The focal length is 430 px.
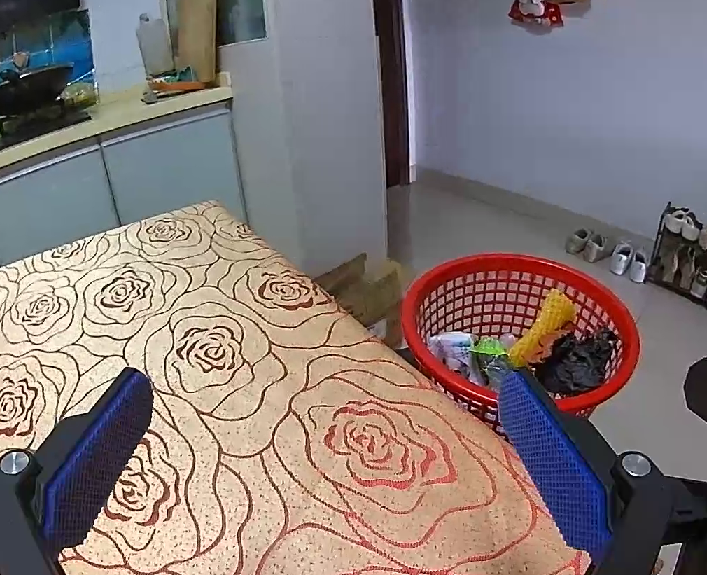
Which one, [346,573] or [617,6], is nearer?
[346,573]

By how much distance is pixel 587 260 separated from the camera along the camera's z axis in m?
1.677

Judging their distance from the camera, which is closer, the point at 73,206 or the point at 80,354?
the point at 80,354

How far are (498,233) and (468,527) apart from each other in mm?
1899

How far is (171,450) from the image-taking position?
0.233 metres

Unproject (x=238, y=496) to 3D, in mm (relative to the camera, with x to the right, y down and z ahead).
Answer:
(-60, 114, 208)

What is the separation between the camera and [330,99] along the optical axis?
99.7 cm

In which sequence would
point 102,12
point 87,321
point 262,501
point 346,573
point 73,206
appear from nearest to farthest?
point 346,573 → point 262,501 → point 87,321 → point 73,206 → point 102,12

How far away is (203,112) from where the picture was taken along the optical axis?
1056 mm

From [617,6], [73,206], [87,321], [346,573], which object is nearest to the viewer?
[346,573]

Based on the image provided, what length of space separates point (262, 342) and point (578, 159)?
76.47 inches

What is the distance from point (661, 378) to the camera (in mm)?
1074

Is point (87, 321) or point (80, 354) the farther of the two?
point (87, 321)

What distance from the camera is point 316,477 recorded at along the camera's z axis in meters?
0.220

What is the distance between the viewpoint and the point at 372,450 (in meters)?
0.235

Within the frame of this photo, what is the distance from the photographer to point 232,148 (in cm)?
115.9

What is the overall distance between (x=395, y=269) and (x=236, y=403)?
95.7 centimetres

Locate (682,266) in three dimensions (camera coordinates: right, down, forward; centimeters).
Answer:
(131.1, -5.2, 134.9)

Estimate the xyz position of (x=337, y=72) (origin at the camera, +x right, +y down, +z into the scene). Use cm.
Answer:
(-3.3, -53.0, 97.6)

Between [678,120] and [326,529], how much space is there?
6.313 ft

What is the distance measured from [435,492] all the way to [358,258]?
108.6 cm

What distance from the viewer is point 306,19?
86.1 cm

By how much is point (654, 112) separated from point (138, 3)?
2.106 metres
